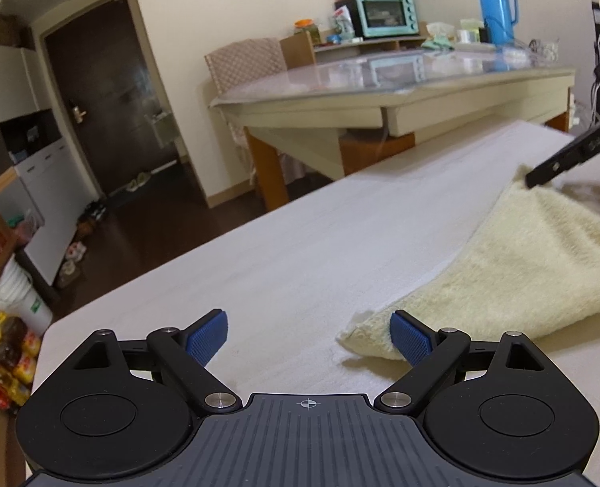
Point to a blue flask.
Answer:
(496, 10)

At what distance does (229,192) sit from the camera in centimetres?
188.3

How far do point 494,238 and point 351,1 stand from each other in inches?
71.30

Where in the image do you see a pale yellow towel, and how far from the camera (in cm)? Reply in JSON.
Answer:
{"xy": [526, 266], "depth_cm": 16.5}

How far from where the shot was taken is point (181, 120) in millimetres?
1550

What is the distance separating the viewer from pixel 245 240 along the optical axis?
29.8 cm

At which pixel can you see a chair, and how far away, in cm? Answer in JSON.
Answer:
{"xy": [247, 62], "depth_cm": 140.1}

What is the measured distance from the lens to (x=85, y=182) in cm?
251.0

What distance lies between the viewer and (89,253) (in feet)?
6.20

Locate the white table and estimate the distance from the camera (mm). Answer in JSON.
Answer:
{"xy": [307, 250], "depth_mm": 260}

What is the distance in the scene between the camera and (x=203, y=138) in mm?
1650

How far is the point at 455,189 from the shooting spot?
11.06 inches

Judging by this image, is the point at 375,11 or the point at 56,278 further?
the point at 56,278

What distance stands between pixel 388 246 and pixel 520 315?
0.406ft

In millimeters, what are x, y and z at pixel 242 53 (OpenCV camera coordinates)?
(-322, -1037, 1367)

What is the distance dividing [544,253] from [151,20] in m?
1.90

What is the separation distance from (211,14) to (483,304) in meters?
1.85

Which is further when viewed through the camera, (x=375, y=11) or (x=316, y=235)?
(x=375, y=11)

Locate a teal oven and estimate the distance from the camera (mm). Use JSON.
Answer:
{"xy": [386, 12], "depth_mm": 1369}

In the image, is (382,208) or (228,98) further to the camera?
(228,98)

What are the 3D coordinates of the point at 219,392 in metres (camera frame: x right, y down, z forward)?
(-0.021, 0.038, 0.067)

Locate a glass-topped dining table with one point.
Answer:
(386, 90)

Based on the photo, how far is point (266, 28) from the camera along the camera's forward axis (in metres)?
1.41
